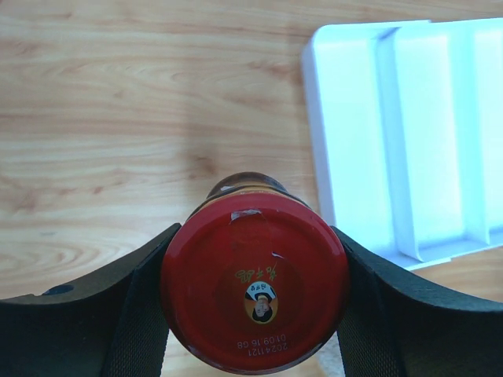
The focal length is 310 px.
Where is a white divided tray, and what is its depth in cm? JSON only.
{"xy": [404, 96], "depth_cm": 36.7}
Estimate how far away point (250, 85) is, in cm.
33.6
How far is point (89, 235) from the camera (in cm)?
31.5
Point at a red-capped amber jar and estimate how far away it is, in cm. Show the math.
Location: (255, 275)
Opposite edges: (195, 355), (313, 211)
Span in pixels = sqrt((313 - 195)^2 + (355 - 211)^2) = 186 px
Physical span ≈ 6.2 cm
Distance = focal length * physical span / span in pixels = 310 * 6.2 / 186 = 10.3 cm
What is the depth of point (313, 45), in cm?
30.4
